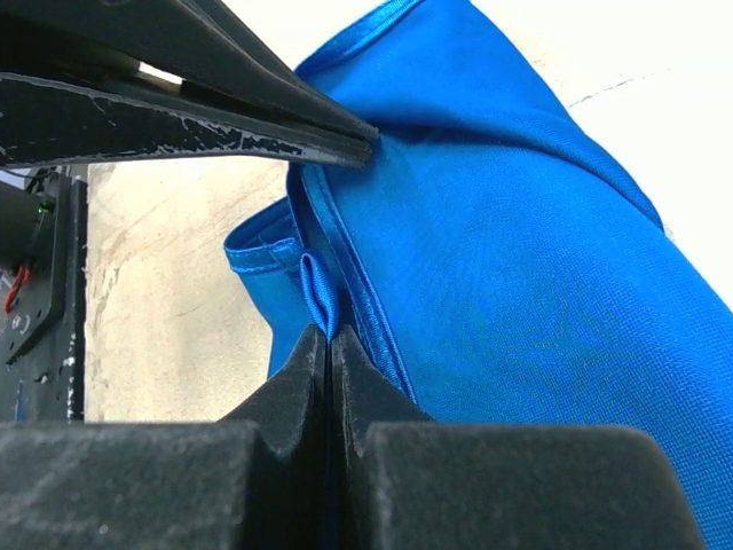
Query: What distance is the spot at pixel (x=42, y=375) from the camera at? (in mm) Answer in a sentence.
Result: The spot at pixel (x=42, y=375) appears at a camera distance of 295 mm.
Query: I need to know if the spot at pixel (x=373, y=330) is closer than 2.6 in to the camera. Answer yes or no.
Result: No
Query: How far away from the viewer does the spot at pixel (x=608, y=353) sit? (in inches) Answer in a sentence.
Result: The spot at pixel (x=608, y=353) appears at a camera distance of 4.3 in.
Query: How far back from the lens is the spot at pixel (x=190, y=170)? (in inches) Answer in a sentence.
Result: The z-distance from the camera to the spot at pixel (x=190, y=170) is 10.5 in.
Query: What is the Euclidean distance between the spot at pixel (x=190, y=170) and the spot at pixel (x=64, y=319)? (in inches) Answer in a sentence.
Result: The 3D distance between the spot at pixel (x=190, y=170) and the spot at pixel (x=64, y=319) comes to 5.4 in.
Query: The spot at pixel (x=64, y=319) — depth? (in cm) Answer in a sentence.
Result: Relative to the camera, the spot at pixel (x=64, y=319) sits at a depth of 30.8 cm.
